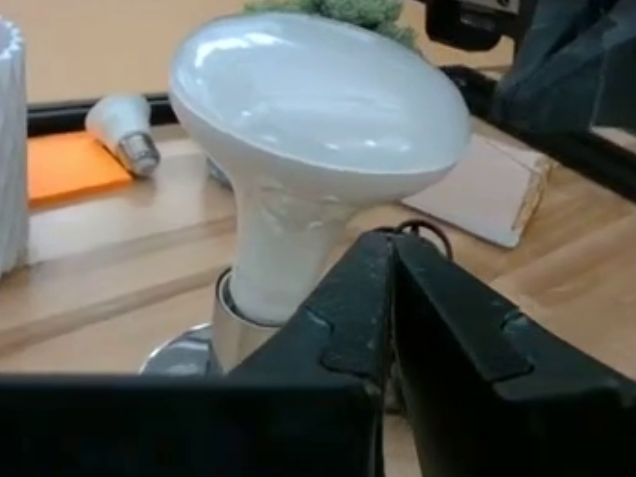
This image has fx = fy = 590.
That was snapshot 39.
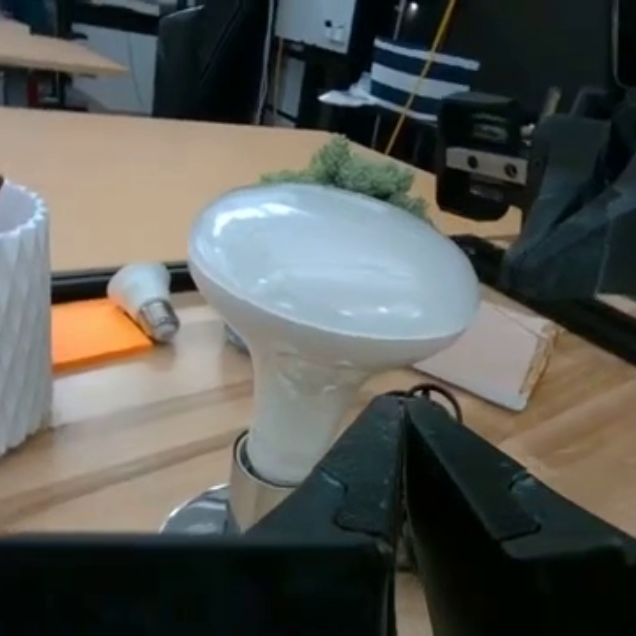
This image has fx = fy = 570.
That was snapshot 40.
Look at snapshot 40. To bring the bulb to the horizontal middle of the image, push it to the right.
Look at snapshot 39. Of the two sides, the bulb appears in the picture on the left.
